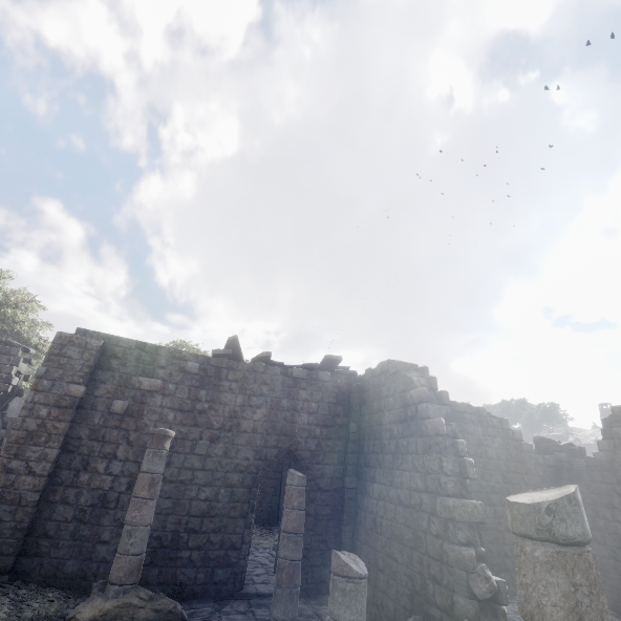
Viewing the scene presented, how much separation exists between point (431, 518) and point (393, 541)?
175cm

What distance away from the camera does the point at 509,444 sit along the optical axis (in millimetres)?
14070

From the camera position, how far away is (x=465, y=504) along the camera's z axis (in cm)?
686

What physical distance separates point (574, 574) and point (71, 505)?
37.5 ft

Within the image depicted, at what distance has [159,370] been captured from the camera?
36.6 ft

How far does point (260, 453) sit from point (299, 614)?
4248 millimetres

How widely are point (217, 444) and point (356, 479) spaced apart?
15.7 feet

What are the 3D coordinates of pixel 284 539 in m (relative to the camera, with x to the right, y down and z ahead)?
(-0.61, 5.43, 7.72)

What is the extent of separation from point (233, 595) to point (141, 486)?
4892mm

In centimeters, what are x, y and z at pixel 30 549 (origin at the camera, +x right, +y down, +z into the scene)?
(-730, 628, 851)

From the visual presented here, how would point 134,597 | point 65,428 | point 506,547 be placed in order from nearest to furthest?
point 134,597 → point 65,428 → point 506,547

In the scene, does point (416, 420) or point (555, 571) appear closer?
point (555, 571)

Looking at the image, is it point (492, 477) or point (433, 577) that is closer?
point (433, 577)

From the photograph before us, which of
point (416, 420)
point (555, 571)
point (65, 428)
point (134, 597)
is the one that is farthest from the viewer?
point (65, 428)

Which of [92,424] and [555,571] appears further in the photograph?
[92,424]

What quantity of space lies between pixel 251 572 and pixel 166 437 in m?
7.30

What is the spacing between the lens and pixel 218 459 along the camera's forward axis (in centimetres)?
1063

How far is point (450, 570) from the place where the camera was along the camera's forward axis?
6.59 meters

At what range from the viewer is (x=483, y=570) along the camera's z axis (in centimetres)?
617

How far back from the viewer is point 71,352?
1016cm

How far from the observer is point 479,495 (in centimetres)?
1277

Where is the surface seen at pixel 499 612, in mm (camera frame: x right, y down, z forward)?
(3404, 5467, 5925)

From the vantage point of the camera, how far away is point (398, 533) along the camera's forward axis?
8.36 metres
